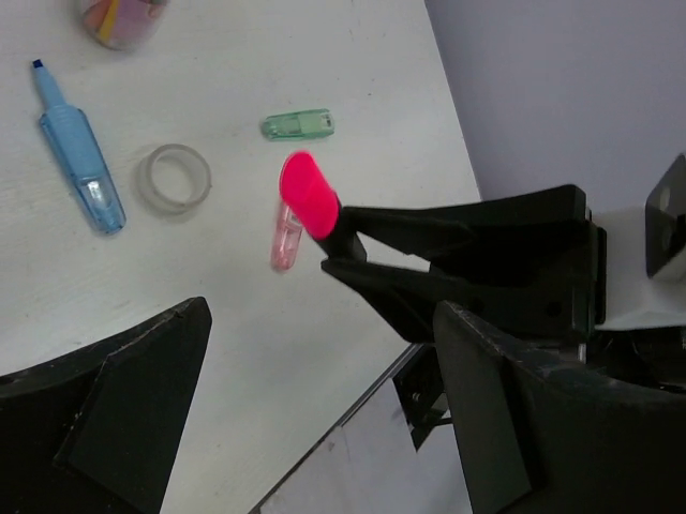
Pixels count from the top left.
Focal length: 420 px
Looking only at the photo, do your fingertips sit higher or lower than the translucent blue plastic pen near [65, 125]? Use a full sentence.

In the photo, the fingertips appear lower than the translucent blue plastic pen near [65, 125].

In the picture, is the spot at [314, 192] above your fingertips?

Yes.

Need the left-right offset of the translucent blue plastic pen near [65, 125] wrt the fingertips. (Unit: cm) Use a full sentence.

Compared with the fingertips, the translucent blue plastic pen near [65, 125] sits off to the side by 17.0 centimeters left.

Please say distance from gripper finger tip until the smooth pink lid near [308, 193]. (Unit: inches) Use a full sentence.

The smooth pink lid near [308, 193] is located 1.9 inches from the end effector's fingertips.

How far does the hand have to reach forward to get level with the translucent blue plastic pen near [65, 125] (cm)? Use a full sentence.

The axial distance from the jaws to the translucent blue plastic pen near [65, 125] is 15.5 centimeters.

